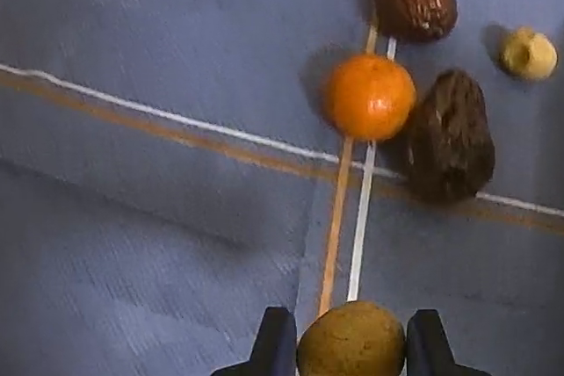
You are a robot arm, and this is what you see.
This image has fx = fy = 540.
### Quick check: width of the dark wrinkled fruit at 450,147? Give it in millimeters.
32 mm

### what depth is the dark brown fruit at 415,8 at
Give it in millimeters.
218 mm

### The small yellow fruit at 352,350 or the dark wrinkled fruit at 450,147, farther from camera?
the dark wrinkled fruit

